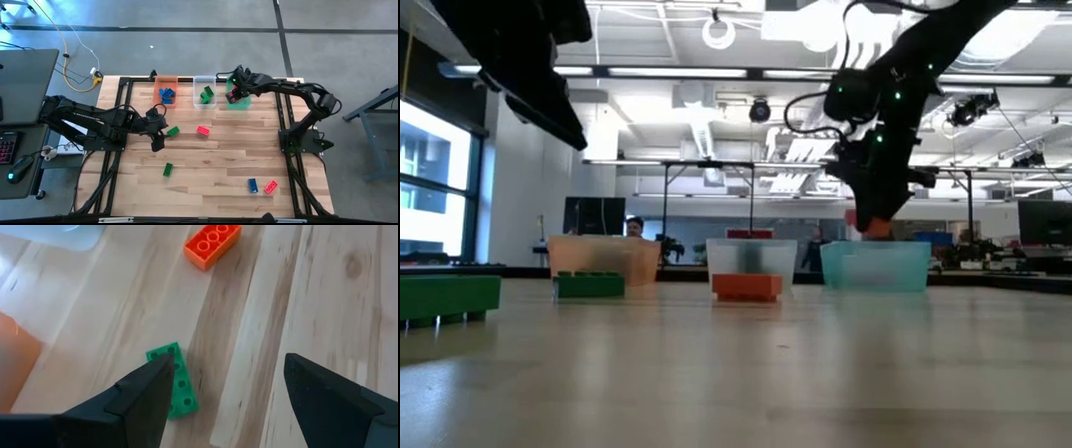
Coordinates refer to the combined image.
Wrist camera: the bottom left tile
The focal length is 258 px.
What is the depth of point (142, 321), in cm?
26.8
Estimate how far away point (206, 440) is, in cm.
23.0
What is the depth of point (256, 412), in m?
0.238
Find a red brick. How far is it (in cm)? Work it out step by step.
Location: (213, 241)
Edge pixels: (202, 228), (225, 253)
Size in pixels = sqrt((225 - 202)**2 + (253 - 228)**2) = 34 px
Real size ~ 3.7 cm
Distance = focal length * real size / size in pixels = 258 * 3.7 / 34 = 28.1 cm
